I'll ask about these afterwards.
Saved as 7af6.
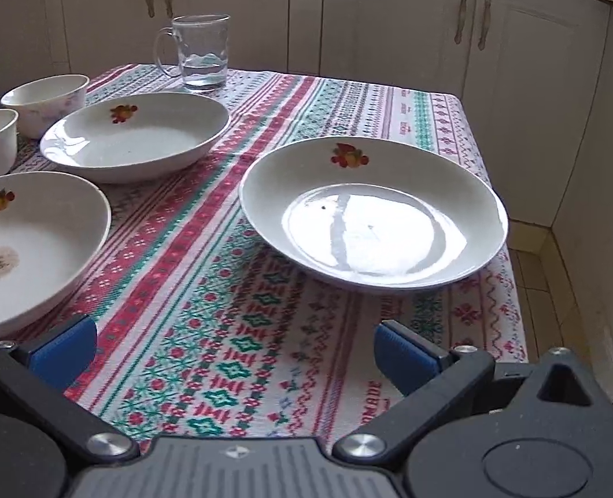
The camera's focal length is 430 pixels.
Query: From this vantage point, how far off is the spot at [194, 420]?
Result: about 18.0 cm
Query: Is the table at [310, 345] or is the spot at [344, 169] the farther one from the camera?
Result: the spot at [344, 169]
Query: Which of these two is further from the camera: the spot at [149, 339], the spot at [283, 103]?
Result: the spot at [283, 103]
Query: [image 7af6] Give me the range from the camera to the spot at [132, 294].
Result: about 24.1 cm
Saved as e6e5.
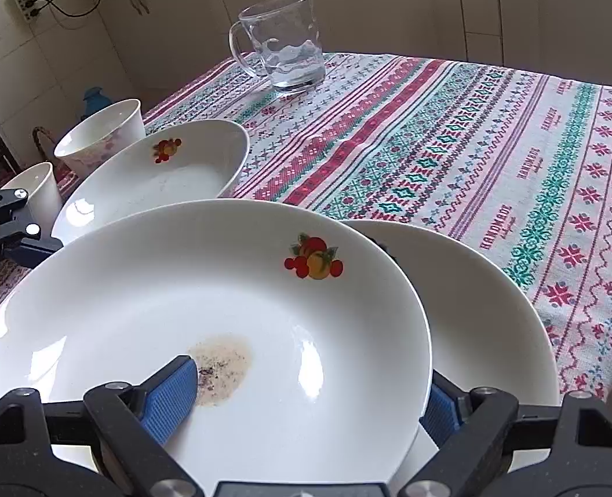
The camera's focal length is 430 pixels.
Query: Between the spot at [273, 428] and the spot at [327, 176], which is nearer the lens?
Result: the spot at [273, 428]
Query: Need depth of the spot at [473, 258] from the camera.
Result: about 17.1 cm
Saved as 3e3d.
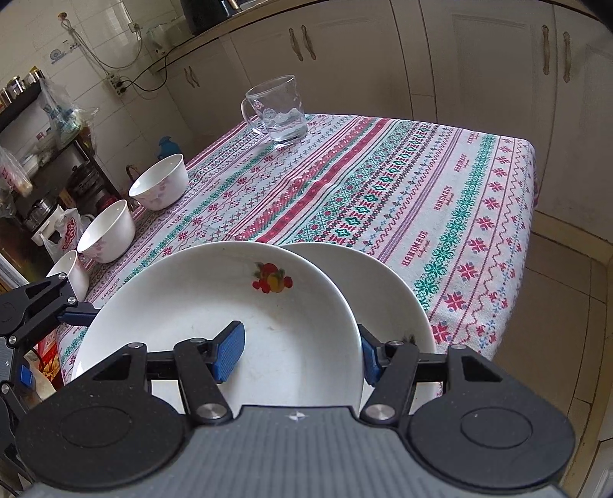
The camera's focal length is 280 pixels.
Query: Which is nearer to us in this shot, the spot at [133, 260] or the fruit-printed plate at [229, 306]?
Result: the fruit-printed plate at [229, 306]
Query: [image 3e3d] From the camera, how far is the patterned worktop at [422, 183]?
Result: about 27.2 cm
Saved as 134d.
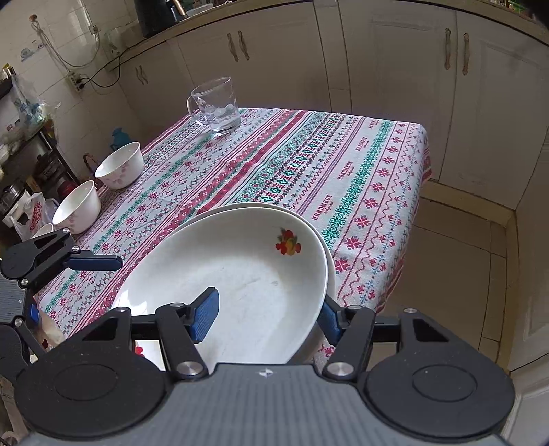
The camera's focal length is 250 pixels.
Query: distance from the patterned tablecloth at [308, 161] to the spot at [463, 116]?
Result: about 71.5 cm
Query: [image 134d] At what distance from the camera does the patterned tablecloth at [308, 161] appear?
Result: about 34.3 cm
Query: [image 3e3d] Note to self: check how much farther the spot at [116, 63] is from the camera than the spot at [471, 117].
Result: about 53.7 cm
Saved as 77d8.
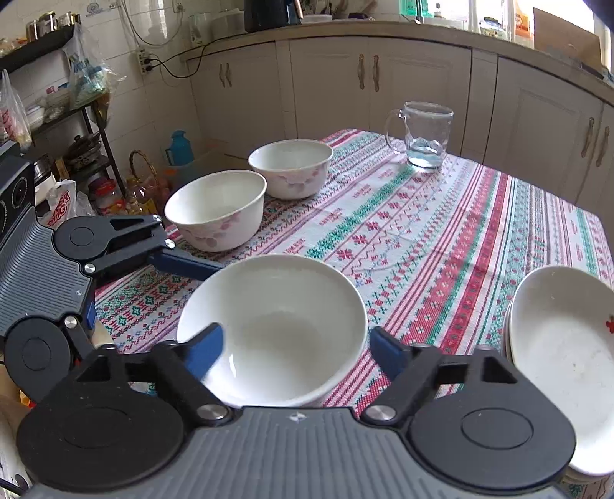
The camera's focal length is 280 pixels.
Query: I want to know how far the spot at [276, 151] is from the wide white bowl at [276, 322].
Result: about 28.8 cm
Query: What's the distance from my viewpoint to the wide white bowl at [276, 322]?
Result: about 18.1 cm
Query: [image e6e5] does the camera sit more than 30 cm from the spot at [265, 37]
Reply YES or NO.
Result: YES
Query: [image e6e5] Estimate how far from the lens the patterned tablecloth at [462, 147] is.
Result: about 30.4 cm
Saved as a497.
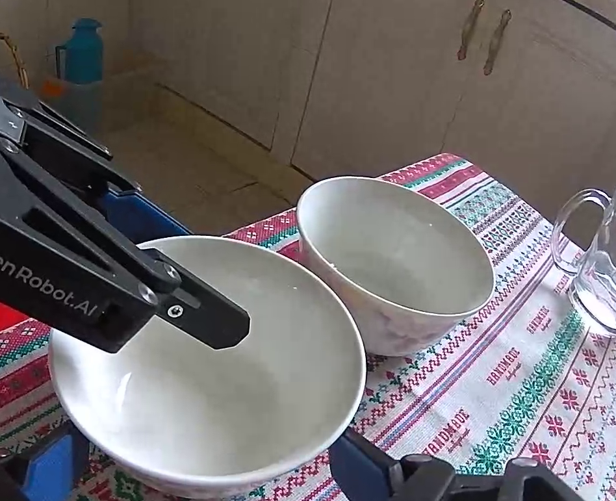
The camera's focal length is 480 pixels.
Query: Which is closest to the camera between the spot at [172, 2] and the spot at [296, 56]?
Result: the spot at [296, 56]
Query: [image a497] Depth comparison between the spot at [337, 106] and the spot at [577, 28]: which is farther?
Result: the spot at [337, 106]
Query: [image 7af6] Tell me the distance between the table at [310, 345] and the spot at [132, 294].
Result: about 10.9 cm
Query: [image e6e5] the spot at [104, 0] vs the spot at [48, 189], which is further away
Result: the spot at [104, 0]
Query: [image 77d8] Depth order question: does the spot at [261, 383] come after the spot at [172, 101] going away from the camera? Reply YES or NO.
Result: NO
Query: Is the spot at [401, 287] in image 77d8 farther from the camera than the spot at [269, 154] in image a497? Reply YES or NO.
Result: NO
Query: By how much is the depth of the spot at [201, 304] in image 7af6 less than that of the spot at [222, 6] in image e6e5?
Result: 95.8 cm
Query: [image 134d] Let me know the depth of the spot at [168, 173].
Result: about 42.9 cm
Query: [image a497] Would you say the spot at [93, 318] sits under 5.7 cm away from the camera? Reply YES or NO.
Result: NO
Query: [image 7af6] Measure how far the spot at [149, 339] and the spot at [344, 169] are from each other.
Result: about 21.3 cm
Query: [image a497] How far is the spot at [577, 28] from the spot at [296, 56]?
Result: about 69.8 cm
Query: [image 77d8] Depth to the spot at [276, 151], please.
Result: about 38.7 cm
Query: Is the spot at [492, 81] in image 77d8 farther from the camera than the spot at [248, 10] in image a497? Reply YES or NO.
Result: NO
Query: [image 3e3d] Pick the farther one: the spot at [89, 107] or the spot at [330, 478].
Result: the spot at [89, 107]
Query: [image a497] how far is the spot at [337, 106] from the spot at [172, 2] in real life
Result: about 70.3 cm
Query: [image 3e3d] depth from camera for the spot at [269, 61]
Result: about 96.2 cm
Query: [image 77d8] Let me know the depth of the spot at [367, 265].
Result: about 26.6 cm
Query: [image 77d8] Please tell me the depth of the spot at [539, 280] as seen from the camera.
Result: about 17.5 cm
